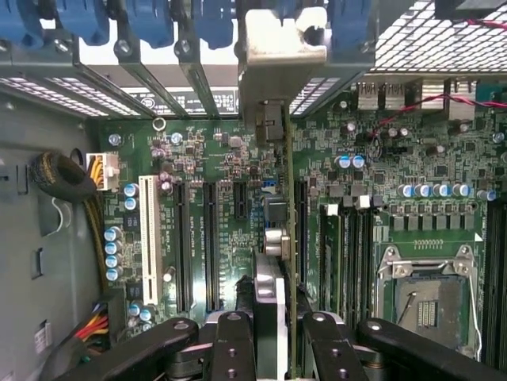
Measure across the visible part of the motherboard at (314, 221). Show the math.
True size ≈ 27.4 cm
Edge pixels: (104, 208), (485, 233)
Size in pixels = √((485 − 104)² + (233 − 208)²) = 382 px
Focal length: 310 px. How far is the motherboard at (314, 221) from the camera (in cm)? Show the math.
Depth = focal length × true size / size in pixels = 310 × 27.4 / 382 = 22.2 cm
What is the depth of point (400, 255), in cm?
22.5
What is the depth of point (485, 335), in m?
0.23
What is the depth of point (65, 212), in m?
0.17
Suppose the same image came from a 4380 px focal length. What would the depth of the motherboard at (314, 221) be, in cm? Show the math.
Depth = focal length × true size / size in pixels = 4380 × 27.4 / 382 = 314.2 cm
